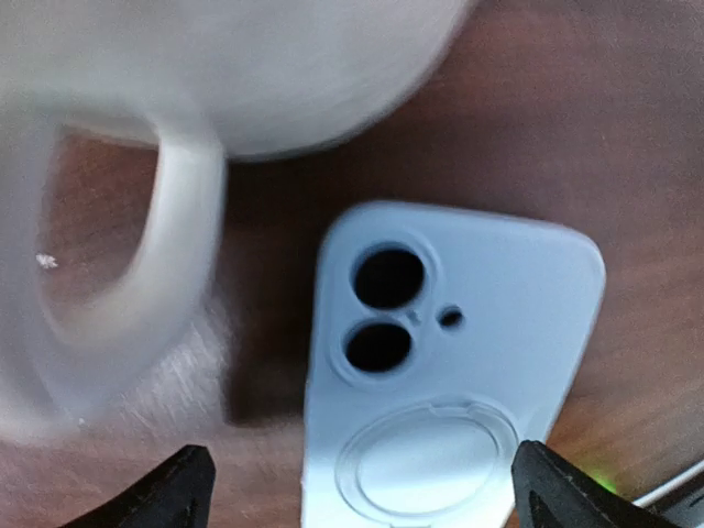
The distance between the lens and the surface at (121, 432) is 0.108 m.
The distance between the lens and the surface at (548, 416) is 0.098 m.
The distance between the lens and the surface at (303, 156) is 0.085 m.
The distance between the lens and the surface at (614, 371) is 0.108 m.
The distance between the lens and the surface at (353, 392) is 0.093 m.
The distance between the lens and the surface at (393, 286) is 0.087 m.
